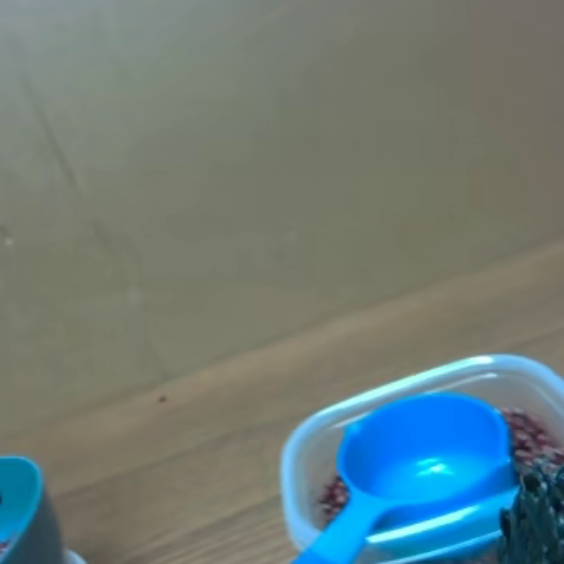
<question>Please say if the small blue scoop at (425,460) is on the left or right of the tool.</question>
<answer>Right, judging by the image.</answer>
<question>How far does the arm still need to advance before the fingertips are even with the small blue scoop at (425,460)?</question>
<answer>17.8 cm along the approach axis.</answer>
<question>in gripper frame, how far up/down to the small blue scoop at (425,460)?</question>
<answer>Go 14.6 cm down.</answer>
